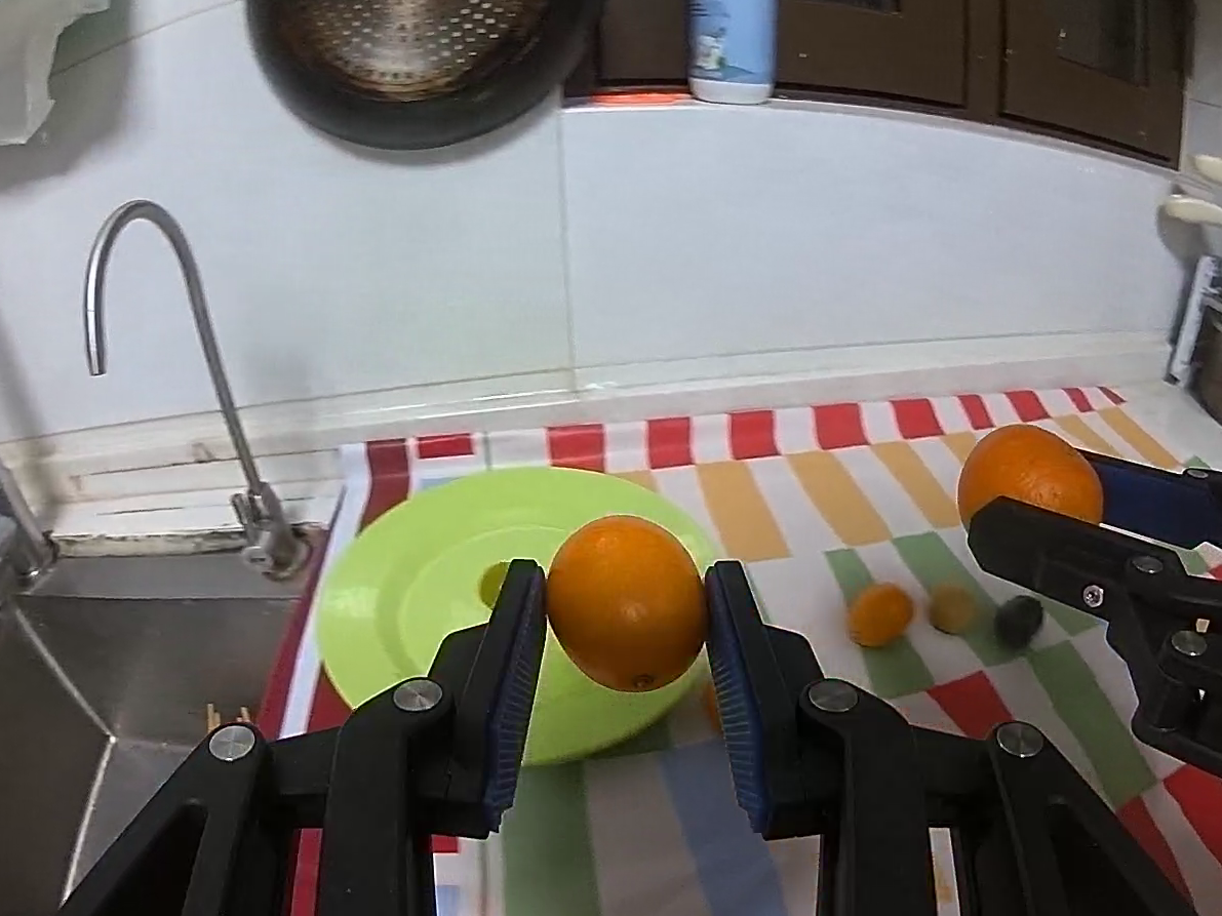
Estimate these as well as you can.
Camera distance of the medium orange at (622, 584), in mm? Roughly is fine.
111
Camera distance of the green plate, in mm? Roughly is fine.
343
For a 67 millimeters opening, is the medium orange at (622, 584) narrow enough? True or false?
true
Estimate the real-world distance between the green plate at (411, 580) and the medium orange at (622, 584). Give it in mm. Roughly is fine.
270
